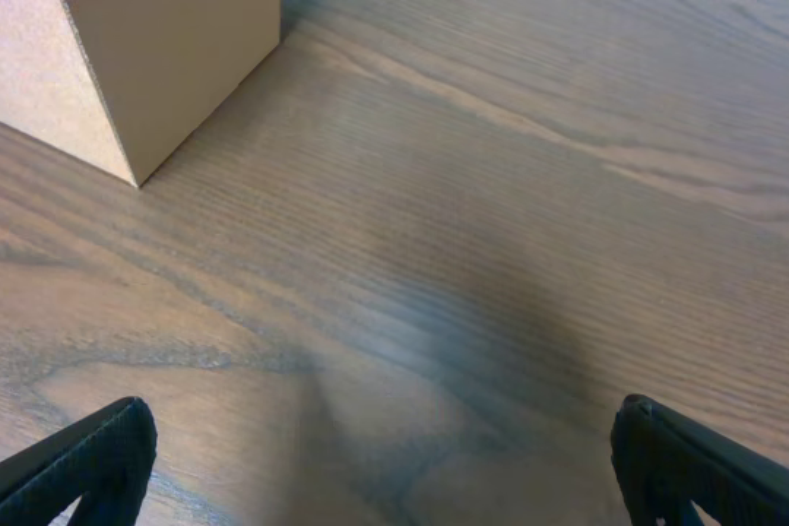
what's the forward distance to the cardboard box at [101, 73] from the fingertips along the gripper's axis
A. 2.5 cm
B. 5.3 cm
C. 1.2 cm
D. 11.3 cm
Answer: D. 11.3 cm
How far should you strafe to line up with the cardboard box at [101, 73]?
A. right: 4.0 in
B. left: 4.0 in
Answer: B. left: 4.0 in
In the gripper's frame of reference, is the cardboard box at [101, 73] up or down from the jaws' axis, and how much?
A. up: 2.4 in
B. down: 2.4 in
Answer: A. up: 2.4 in
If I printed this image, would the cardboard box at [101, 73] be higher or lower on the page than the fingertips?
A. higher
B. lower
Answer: A. higher
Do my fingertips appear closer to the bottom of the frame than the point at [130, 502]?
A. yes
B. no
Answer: B. no
